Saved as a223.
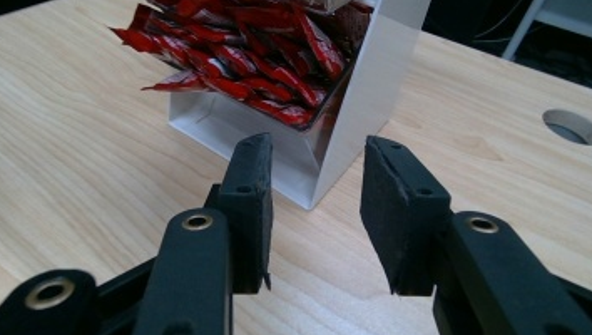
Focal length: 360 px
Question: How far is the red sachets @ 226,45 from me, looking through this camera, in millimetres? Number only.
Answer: 181

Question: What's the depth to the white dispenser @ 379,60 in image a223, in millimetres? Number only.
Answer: 207

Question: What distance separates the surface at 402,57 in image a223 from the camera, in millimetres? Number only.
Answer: 250

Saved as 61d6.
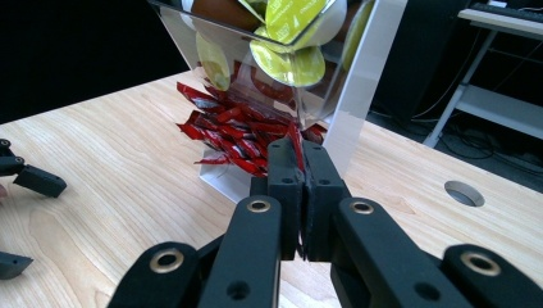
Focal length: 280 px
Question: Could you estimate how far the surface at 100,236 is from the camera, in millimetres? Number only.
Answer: 266

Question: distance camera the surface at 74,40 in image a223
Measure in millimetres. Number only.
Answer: 360

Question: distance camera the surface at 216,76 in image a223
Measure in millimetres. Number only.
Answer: 176

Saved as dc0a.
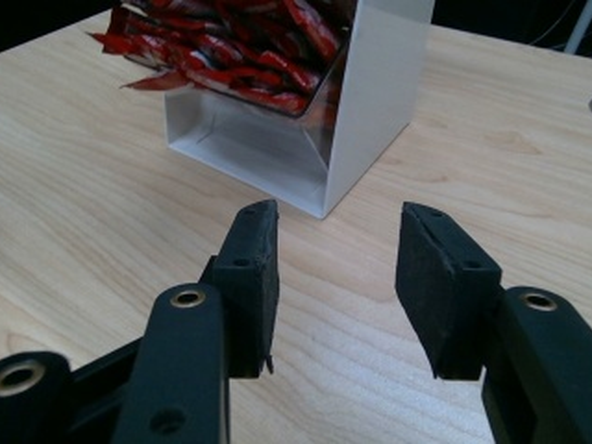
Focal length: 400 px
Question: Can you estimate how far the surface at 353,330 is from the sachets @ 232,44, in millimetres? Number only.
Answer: 146

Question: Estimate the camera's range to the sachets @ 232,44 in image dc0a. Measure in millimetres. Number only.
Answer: 187

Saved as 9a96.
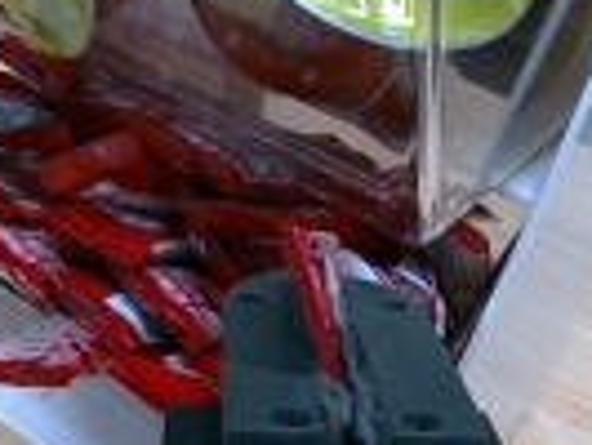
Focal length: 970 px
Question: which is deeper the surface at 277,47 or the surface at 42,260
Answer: surface at 42,260

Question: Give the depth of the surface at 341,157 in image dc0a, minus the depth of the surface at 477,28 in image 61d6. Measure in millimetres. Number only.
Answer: -1290

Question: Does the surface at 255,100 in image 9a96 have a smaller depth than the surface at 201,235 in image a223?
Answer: No

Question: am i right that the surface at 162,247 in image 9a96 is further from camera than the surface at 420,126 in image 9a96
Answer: Yes

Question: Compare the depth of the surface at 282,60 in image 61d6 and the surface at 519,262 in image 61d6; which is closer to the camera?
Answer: surface at 282,60 in image 61d6

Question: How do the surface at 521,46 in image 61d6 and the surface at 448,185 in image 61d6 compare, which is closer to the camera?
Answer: surface at 448,185 in image 61d6

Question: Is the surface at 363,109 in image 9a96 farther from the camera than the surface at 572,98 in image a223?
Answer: No

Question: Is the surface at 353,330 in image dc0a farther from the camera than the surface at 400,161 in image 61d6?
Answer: No

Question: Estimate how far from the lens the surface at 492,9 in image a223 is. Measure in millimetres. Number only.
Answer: 1681

